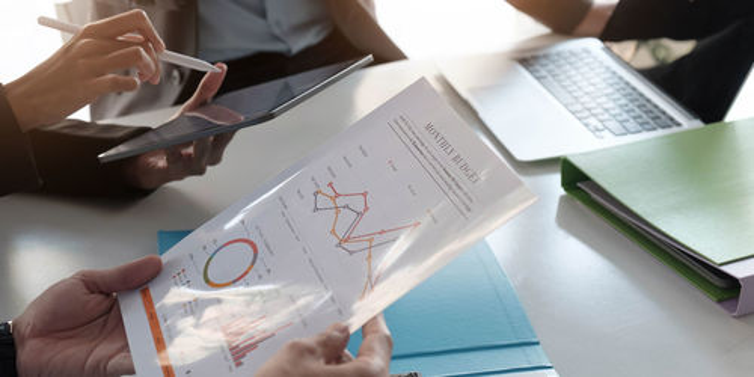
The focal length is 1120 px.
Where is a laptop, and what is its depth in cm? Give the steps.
Position in the image: (563, 98)
Edges: (445, 77), (701, 122)
Span in pixels = √((701 - 445)² + (122 - 77)²) = 260 px
Physical span ≈ 26.9 cm
Distance from the camera = focal length × physical span / span in pixels = 1120 × 26.9 / 260 = 115.9 cm
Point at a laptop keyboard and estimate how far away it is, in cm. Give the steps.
Position in the image: (596, 94)
Edges: (524, 58), (679, 125)
Span in pixels = √((679 - 524)² + (125 - 58)²) = 169 px
Physical span ≈ 17.6 cm
Distance from the camera = focal length × physical span / span in pixels = 1120 × 17.6 / 169 = 116.6 cm
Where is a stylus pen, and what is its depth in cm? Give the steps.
Position in the image: (162, 55)
Edges: (36, 20), (219, 71)
Span in pixels = √((219 - 36)² + (71 - 20)²) = 190 px
Physical span ≈ 16.9 cm
Distance from the camera = focal length × physical span / span in pixels = 1120 × 16.9 / 190 = 99.6 cm
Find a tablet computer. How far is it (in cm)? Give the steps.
Position in the image: (237, 109)
Edges: (101, 160), (370, 61)
Span in pixels = √((370 - 101)² + (160 - 61)²) = 287 px
Physical span ≈ 25.4 cm
Distance from the camera = focal length × physical span / span in pixels = 1120 × 25.4 / 287 = 99.1 cm
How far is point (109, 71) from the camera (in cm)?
100.8
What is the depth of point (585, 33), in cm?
128.7
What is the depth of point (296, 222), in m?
0.85
